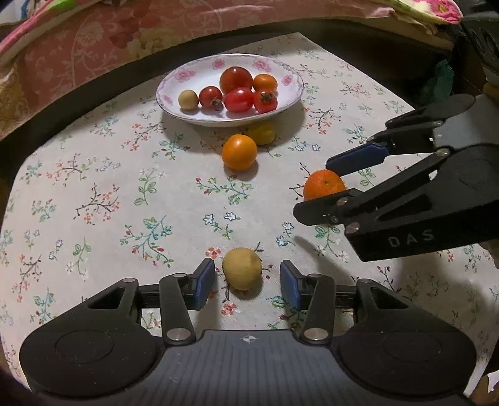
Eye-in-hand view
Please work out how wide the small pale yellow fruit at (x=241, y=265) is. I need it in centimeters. ~2.6 centimeters
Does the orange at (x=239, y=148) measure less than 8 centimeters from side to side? yes
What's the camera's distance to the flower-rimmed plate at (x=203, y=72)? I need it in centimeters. ~29.9 centimeters
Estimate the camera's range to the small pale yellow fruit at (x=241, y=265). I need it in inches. ~5.9 inches
